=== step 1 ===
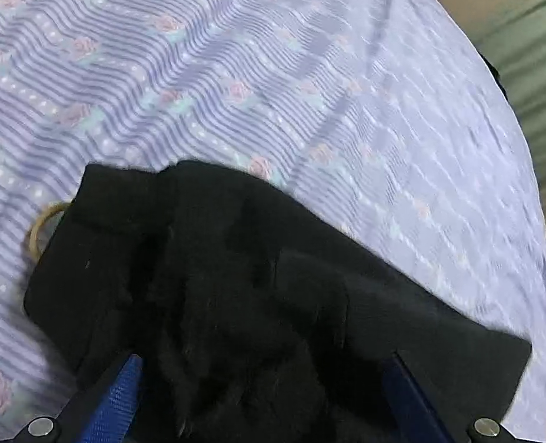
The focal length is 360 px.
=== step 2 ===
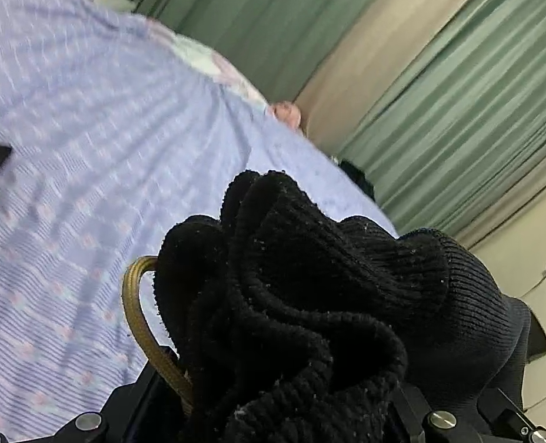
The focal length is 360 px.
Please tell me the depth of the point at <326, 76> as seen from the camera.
2115 mm
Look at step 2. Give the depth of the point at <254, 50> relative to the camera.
2083 mm
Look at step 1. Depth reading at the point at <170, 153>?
209 mm
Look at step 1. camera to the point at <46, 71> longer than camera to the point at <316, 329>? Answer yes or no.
Yes
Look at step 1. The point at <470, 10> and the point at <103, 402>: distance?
2158 mm
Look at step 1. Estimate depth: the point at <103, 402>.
76 mm
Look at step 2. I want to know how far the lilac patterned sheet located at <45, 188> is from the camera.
508 mm
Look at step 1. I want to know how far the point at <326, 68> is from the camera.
331 mm
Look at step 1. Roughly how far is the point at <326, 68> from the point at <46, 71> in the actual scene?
249 mm
